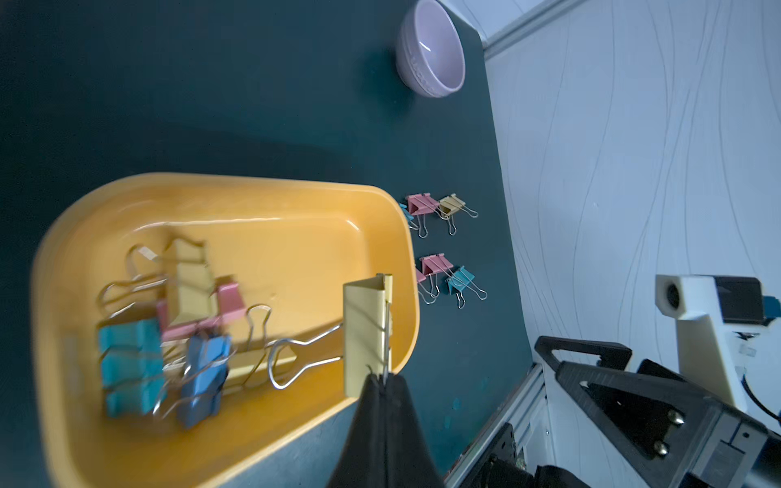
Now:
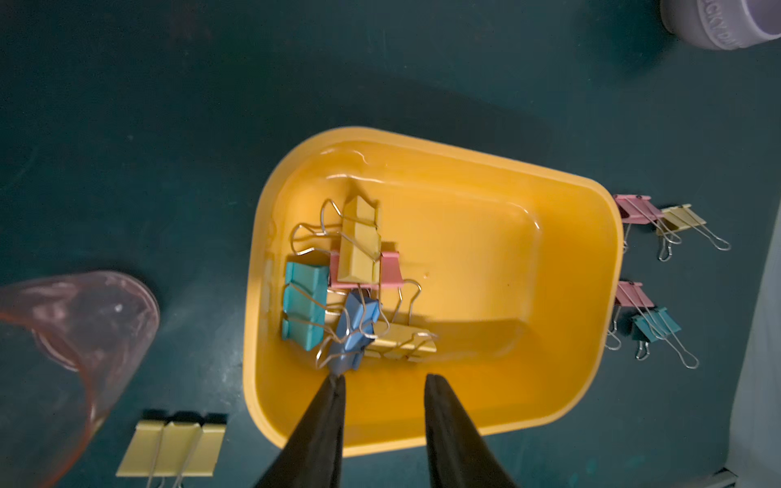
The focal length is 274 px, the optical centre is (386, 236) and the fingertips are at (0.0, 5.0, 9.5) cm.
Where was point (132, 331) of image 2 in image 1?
out of view
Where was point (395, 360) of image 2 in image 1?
[259, 387]
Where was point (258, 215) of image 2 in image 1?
[35, 289]
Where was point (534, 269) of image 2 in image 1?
[365, 263]
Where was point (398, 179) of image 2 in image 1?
[220, 216]
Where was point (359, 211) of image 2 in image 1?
[181, 253]
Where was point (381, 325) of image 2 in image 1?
[236, 357]
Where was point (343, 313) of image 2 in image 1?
[186, 358]
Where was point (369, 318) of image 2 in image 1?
[219, 354]
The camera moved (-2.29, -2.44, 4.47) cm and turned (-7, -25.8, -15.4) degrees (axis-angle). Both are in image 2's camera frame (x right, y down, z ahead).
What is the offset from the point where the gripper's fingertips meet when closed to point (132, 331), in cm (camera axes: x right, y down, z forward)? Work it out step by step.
Same point in image 1: out of view, so can't triangulate
Depth ≈ 13.7 cm
Right of the camera ≈ -12.7 cm
Down from the camera ≈ 4.5 cm
Offset = (right, down, depth) − fingertips = (-12.7, 4.5, 13.7) − (0.0, 5.0, 9.5) = (-12.7, -0.5, 4.2) cm
Is that point where the fingertips would close? no
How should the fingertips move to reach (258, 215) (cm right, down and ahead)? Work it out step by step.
Same point in image 1: (35, 289)
Lens distortion: small, but non-square pixels can throw off triangulation
Depth ≈ 12.4 cm
Right of the camera = (x − centre x) × depth ÷ focal length = (258 − 386) × 12.4 ÷ 274 = -5.8 cm
Down from the camera = (y − centre y) × depth ÷ focal length = (215 − 236) × 12.4 ÷ 274 = -1.0 cm
Offset = (right, down, depth) − fingertips = (-5.8, -1.0, 12.4) − (0.0, 5.0, 9.5) = (-5.8, -6.0, 2.9) cm
Is that point where the fingertips would close? no
